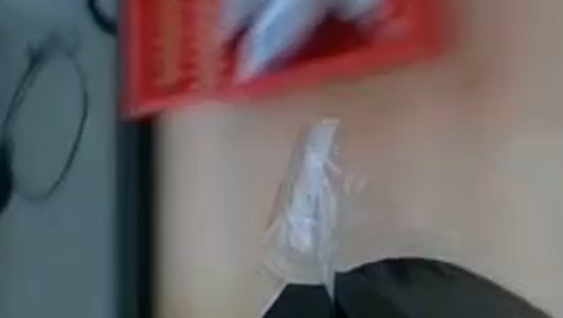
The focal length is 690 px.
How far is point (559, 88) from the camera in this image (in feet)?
0.84

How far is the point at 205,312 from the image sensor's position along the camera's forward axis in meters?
0.36

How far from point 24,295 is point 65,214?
28.9 cm

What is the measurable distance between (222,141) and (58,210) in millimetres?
1575

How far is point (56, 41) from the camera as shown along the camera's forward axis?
1893 millimetres

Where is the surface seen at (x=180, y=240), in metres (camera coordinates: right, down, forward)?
(-0.056, 0.045, 0.380)

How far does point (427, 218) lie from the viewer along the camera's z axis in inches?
11.24

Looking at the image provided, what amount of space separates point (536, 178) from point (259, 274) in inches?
5.64

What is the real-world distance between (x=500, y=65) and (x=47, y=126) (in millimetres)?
1779

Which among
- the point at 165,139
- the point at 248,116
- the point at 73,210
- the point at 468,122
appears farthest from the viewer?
the point at 73,210

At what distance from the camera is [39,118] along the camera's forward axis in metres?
1.92

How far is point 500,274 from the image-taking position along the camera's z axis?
26.4cm

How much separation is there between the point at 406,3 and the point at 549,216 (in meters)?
0.09

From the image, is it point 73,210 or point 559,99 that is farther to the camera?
point 73,210

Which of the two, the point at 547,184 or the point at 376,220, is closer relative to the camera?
the point at 547,184

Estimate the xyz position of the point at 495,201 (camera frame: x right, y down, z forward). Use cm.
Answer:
(8.2, 1.7, 26.7)

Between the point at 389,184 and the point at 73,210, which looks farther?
the point at 73,210

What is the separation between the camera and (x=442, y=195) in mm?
282

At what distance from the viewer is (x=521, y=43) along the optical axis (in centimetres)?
26.6

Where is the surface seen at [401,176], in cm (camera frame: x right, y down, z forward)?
(5.1, 0.7, 29.4)

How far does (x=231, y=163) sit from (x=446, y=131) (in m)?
0.12

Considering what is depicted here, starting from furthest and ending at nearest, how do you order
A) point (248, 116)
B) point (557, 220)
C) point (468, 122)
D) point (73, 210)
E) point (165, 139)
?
point (73, 210) → point (165, 139) → point (248, 116) → point (468, 122) → point (557, 220)

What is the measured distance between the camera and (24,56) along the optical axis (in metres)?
2.00
